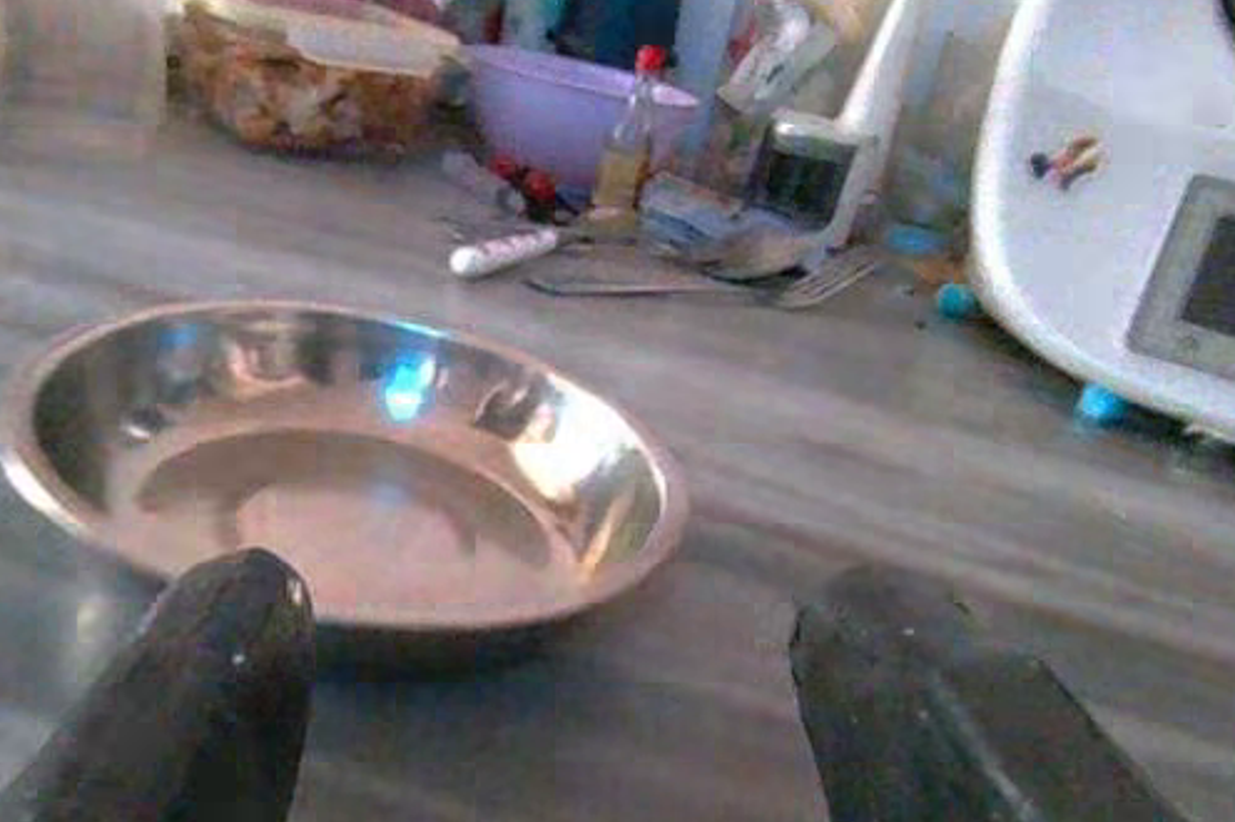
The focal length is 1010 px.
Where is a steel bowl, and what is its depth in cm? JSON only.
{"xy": [342, 474], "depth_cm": 23.9}
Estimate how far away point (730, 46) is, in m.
0.604
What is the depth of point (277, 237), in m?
0.408
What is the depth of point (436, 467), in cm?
25.1
